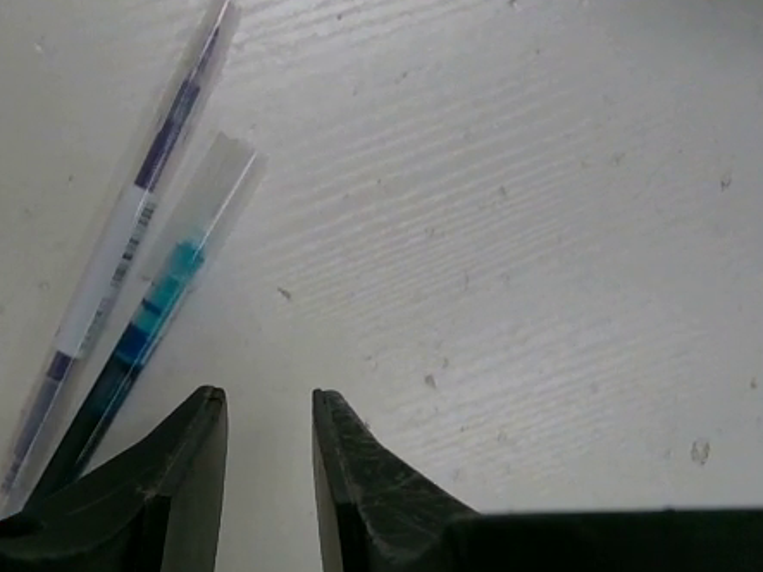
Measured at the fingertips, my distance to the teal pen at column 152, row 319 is 5.0 cm.
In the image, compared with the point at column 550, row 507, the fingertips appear higher.
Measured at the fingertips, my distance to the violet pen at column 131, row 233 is 6.5 cm.
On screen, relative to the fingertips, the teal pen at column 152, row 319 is higher.
